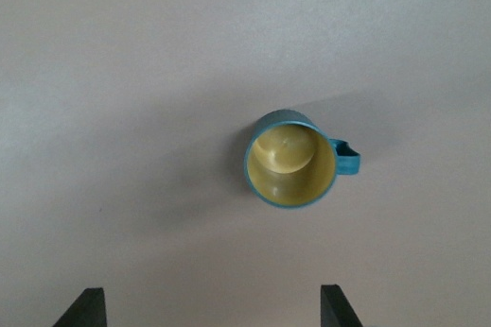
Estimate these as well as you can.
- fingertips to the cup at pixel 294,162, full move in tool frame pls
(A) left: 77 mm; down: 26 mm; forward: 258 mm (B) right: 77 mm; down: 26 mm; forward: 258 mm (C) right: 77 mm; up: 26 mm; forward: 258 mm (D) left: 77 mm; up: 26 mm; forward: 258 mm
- (C) right: 77 mm; up: 26 mm; forward: 258 mm
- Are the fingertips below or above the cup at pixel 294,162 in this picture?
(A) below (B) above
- (A) below
